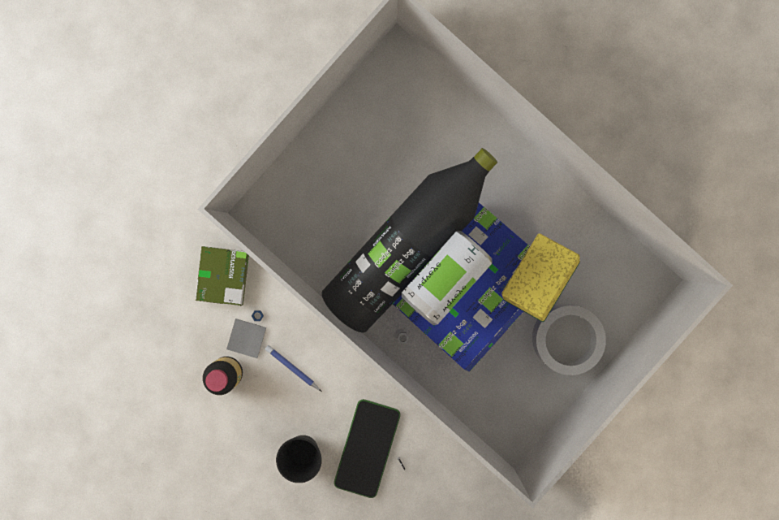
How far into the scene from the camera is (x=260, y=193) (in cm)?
167.0

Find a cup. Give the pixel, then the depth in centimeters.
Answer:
[299,459], 167.6 centimeters

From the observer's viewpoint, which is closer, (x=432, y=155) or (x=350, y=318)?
(x=350, y=318)

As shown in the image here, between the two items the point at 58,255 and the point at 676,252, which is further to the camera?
the point at 58,255

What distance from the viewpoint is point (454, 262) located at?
1.475 metres

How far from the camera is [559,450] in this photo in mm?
1538

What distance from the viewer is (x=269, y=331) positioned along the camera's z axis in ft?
5.502

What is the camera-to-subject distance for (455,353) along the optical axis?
5.178ft

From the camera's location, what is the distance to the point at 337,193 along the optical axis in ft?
5.480

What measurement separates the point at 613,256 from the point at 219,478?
2.282ft

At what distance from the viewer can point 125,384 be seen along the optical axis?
167.8 centimetres

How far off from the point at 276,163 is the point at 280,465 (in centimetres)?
45.3

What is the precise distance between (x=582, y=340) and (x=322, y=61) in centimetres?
58.3

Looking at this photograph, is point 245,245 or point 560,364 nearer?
point 245,245

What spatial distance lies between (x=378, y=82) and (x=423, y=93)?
0.070 metres

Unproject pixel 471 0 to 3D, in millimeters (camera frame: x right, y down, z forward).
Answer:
(126, -396, 1668)

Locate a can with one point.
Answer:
(446, 278)

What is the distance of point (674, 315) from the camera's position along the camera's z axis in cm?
156.0

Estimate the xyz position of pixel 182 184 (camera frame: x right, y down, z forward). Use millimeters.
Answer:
(-318, -116, 1673)
